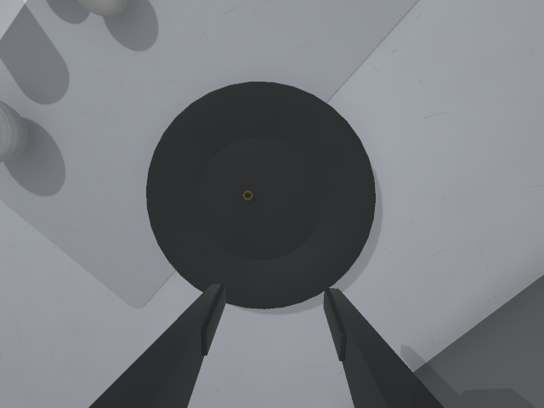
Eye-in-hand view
For this frame, decide whether the end effector is aligned with the plate near x=286, y=183 to within 2.5cm.

No

How far away is the nut near x=246, y=197 from the hand's fingertips? Measure in centimeters.

15.5cm

In the tool frame, what's the up-or-down component of the offset to point x=523, y=49 from the tool axis? Measure in centimeters.

17.4cm up

Which direction, left or right, aligns the end effector with point x=523, y=49?

Right

